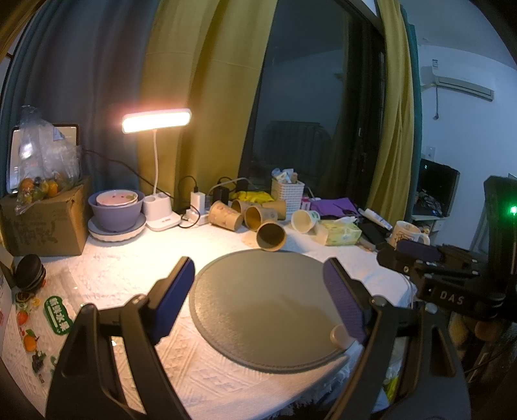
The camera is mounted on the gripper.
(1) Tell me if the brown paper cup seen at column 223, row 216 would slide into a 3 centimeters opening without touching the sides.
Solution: No.
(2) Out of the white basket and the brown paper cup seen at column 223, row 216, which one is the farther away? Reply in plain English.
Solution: The white basket.
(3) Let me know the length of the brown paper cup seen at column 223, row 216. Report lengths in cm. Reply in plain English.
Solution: close to 10.0 centimeters
